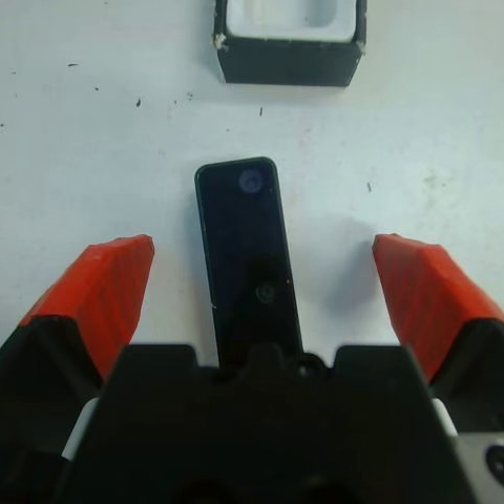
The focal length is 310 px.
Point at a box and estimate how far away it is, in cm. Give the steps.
Location: (290, 40)
Edge pixels: (212, 44), (365, 44)
Size in pixels = 365 − 212 = 153 px
Actual size ≈ 4.9 cm
Depth = focal length × actual size / size in pixels = 310 × 4.9 / 153 = 9.9 cm
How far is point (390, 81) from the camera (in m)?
0.120
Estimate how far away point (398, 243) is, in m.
0.102
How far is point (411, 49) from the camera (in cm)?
12.0
